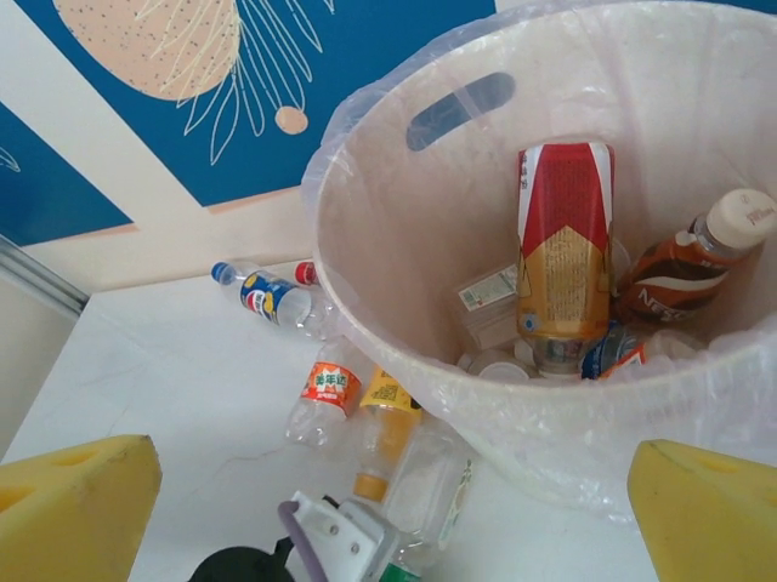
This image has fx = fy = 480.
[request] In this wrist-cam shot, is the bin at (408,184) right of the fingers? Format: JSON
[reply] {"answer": true}
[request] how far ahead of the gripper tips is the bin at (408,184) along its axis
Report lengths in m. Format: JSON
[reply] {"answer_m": 0.28}
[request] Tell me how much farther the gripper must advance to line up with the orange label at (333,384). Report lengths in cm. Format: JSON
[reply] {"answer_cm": 33}
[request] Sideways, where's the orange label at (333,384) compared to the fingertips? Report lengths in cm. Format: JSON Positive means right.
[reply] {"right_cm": -6}
